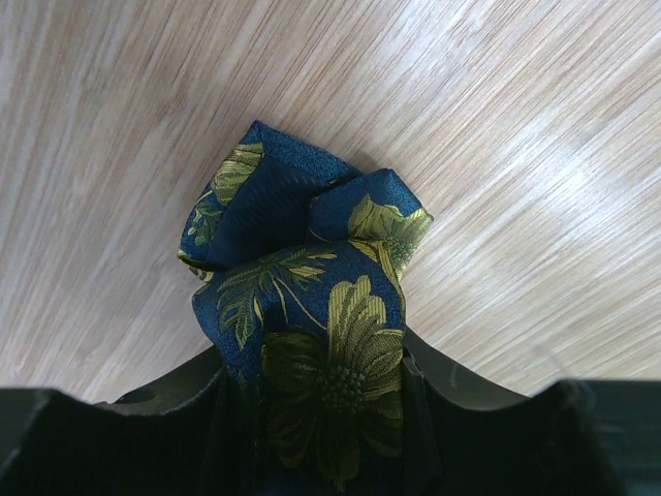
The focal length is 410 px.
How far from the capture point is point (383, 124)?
103 millimetres

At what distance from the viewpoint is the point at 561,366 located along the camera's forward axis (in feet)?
0.72

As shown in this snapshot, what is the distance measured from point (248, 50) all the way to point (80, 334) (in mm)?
120

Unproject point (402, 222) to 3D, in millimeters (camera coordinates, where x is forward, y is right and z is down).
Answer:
(106, 19, -7)

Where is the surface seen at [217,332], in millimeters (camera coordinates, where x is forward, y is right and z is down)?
(90, -25, 18)

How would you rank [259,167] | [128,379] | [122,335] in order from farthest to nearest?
[128,379] > [122,335] > [259,167]

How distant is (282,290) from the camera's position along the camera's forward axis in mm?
90

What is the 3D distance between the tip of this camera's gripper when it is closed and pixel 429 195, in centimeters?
5.5

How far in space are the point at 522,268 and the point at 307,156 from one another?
0.10m

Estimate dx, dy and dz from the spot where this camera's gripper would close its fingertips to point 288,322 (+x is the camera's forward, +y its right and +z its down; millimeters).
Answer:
(-61, -6, -2)

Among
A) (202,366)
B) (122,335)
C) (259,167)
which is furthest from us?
(122,335)

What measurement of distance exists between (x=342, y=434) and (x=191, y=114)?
8.0 centimetres

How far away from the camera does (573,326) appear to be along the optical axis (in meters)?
0.19

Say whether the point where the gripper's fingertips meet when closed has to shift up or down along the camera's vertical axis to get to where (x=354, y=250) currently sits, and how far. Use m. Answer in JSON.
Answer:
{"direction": "up", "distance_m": 0.018}

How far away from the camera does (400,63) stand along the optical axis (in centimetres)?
9.3

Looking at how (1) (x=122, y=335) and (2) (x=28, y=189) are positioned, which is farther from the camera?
(1) (x=122, y=335)

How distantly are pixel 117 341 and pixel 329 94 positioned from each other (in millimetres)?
122

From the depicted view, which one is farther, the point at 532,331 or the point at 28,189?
the point at 532,331

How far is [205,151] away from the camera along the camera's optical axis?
0.10 meters

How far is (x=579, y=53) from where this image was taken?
0.10 m

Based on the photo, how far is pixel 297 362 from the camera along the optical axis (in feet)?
0.29

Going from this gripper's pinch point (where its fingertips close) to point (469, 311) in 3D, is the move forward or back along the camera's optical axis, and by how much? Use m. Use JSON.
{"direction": "forward", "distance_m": 0.020}

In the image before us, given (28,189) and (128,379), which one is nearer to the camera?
(28,189)

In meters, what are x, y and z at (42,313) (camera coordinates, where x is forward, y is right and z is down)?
(0.136, -0.098, 0.021)

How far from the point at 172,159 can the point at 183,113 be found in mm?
13

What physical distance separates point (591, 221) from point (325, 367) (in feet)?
0.37

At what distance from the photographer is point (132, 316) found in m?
0.14
